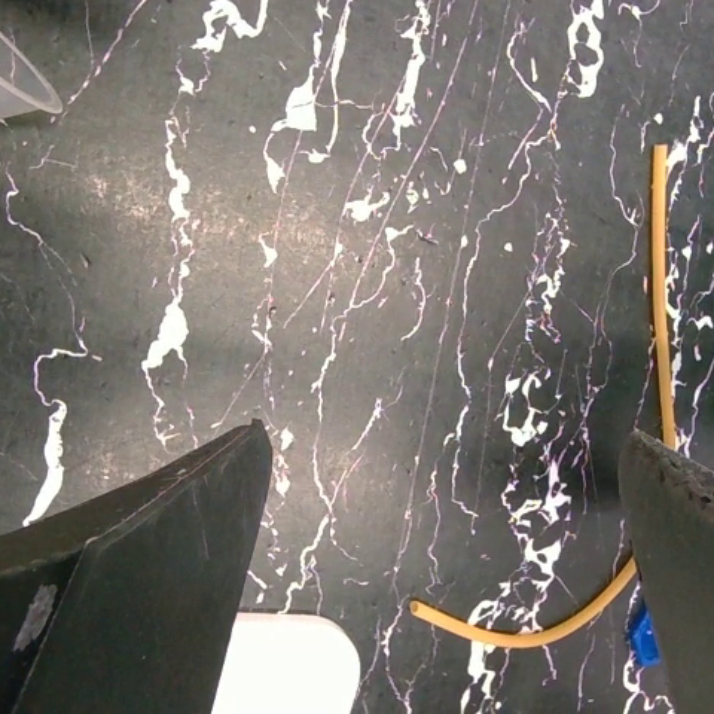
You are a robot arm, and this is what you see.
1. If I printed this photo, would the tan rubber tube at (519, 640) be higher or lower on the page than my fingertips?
In the photo, the tan rubber tube at (519, 640) appears lower than the fingertips.
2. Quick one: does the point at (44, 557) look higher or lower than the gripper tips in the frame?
In the frame, the point at (44, 557) appears lower than the gripper tips.
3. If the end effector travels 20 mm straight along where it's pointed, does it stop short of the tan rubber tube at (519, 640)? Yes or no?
Yes
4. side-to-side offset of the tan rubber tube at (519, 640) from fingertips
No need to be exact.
Probably 4 cm right.
